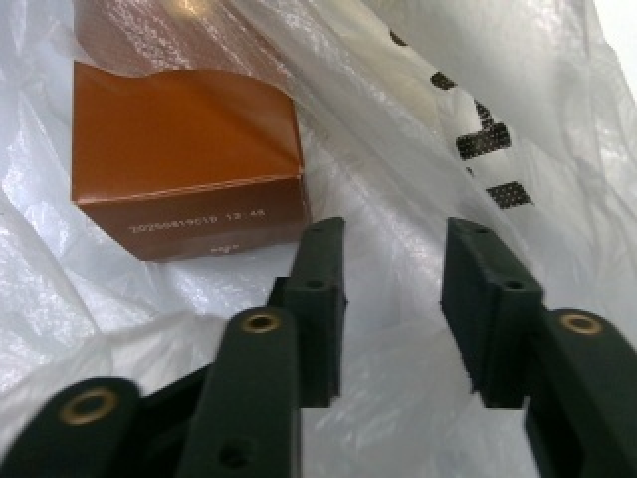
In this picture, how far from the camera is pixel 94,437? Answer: 5.2 centimetres.
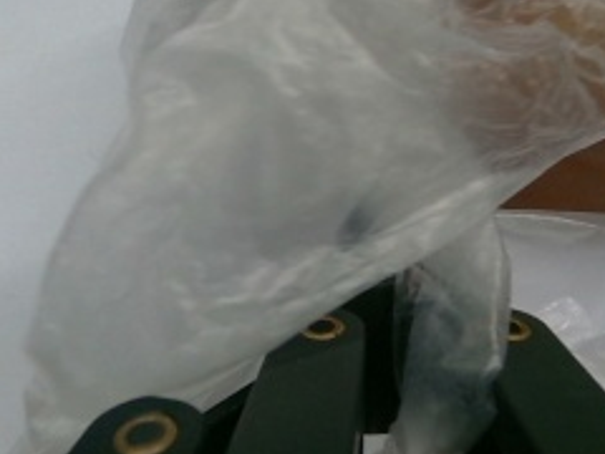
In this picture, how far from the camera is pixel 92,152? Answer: 16.7 centimetres.
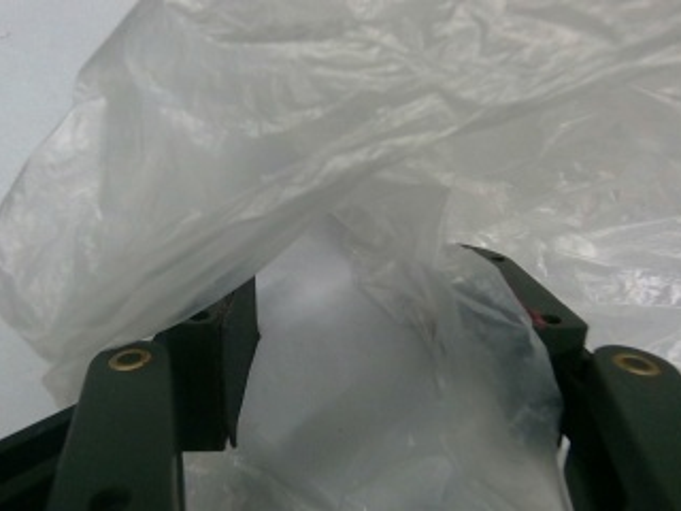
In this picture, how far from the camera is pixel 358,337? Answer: 10.0 centimetres.
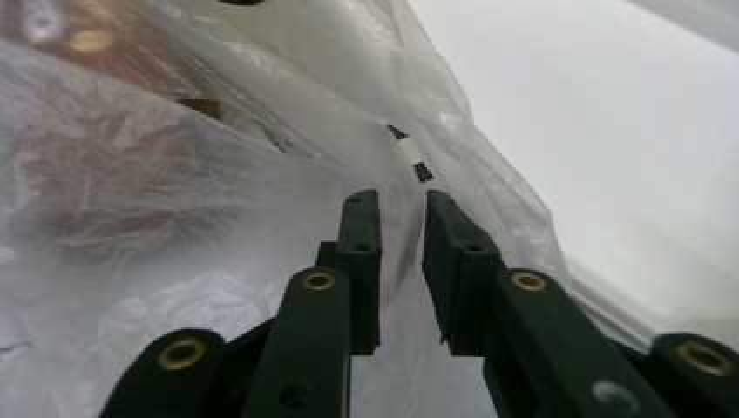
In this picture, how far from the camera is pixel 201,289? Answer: 13.3 centimetres.
